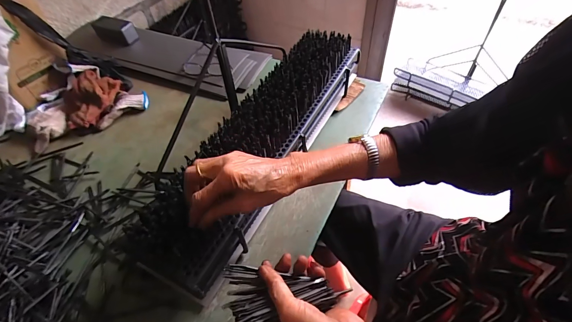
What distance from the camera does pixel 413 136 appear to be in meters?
0.412

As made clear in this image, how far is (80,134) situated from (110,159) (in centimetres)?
12.5

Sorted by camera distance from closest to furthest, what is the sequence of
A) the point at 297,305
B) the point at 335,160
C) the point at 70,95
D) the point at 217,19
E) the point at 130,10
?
the point at 297,305, the point at 335,160, the point at 70,95, the point at 130,10, the point at 217,19

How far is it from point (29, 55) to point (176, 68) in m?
0.324

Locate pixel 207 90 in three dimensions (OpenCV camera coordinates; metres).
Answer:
(-0.201, -0.180, 0.772)

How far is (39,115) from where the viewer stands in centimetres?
70.4

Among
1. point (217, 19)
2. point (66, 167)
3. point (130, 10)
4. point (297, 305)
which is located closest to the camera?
point (297, 305)

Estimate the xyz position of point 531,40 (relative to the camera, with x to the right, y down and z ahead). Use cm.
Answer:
(175.9, -86.3, 215.7)

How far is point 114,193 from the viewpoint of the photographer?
1.895 feet

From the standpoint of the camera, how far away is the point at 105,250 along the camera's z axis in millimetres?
508

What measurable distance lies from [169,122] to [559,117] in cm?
70.1

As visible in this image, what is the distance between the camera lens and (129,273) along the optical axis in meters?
0.471

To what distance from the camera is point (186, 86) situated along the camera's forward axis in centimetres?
79.2

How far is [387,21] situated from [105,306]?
4.748 feet

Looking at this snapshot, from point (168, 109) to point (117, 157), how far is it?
18.5cm

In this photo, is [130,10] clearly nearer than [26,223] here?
No

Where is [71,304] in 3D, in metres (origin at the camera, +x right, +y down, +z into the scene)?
(-0.322, 0.215, 0.451)

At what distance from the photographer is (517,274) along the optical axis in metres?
0.242

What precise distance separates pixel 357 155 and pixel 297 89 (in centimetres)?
21.8

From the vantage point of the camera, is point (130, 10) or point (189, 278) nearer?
point (189, 278)

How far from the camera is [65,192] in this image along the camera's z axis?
23.67 inches

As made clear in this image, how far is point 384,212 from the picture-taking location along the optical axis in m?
0.576
